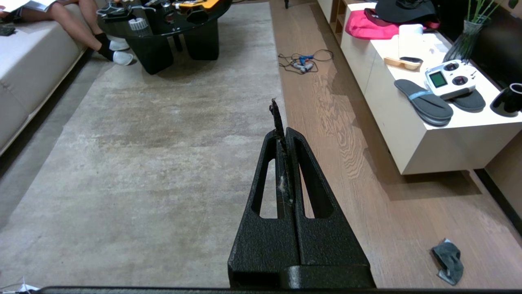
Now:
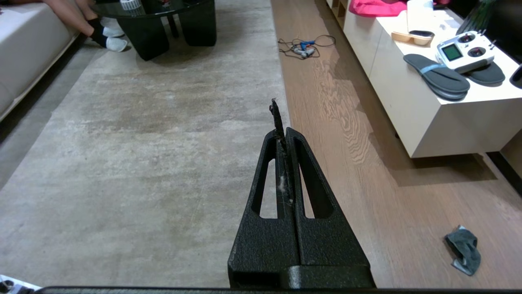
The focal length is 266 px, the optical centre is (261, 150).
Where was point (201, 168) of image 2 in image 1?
[206, 182]
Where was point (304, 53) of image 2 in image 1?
[303, 68]
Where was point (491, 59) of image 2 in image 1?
[472, 87]
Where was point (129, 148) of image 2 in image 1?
[138, 162]
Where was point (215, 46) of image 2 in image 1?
[218, 60]
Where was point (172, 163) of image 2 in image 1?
[179, 177]
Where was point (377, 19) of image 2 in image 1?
[371, 42]
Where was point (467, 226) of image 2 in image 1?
[452, 238]
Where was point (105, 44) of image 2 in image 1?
[111, 58]
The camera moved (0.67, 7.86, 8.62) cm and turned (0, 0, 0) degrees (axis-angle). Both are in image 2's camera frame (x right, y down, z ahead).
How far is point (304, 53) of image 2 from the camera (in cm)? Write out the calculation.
Match in image 1: (303, 68)
Lens distortion: small
Without the rotation = (303, 68) rotated by (0, 0, 0) degrees = (303, 68)
Shift in y = 68 - 53 = 15 px
Pixels from centre = 68 - 150 = -82 px
Depth = (focal length * move down - pixels from centre * move ahead) / shift = (266 * 7.86 - (-82) * 8.62) / 15 = (2090.76 - (-706.84)) / 15 = 2797.6 / 15 = 186.5 cm
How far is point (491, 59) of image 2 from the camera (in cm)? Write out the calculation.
Match in image 1: (472, 87)
Lens distortion: small
Without the rotation = (472, 87) rotated by (0, 0, 0) degrees = (472, 87)
Shift in y = 87 - 59 = 28 px
Pixels from centre = 87 - 150 = -63 px
Depth = (focal length * move down - pixels from centre * move ahead) / shift = (266 * 7.86 - (-63) * 8.62) / 28 = (2090.76 - (-543.06)) / 28 = 2633.82 / 28 = 94.1 cm
